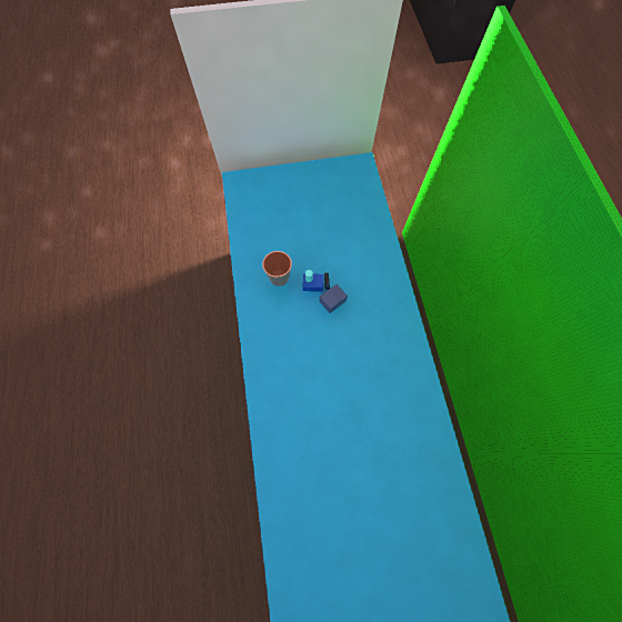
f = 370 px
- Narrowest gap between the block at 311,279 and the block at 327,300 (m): 0.019
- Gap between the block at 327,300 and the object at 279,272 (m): 0.110
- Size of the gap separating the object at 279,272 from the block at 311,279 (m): 0.040
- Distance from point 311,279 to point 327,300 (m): 0.080
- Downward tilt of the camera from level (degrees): 69
